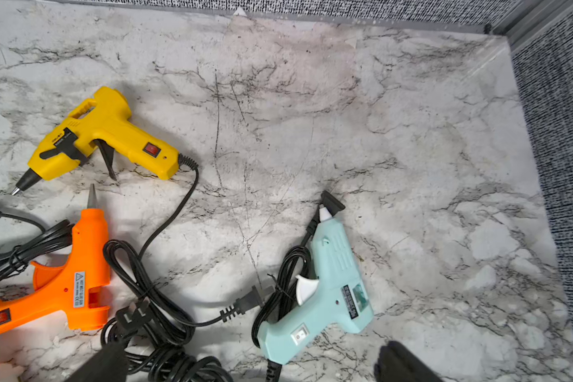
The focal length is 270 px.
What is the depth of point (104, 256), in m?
0.248
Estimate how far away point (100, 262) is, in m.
0.247
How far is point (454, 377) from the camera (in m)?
0.265
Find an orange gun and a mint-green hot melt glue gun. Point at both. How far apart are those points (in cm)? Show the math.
Orange gun: pixel (67, 286), depth ≈ 23.8 cm
Mint-green hot melt glue gun: pixel (332, 299), depth ≈ 24.4 cm
Difference across the image ≈ 23.8 cm
Depth difference = 24.4 - 23.8 = 0.6 cm
Distance = sqrt(difference across the image^2 + depth difference^2) = sqrt(23.8^2 + 0.6^2) = 23.8 cm
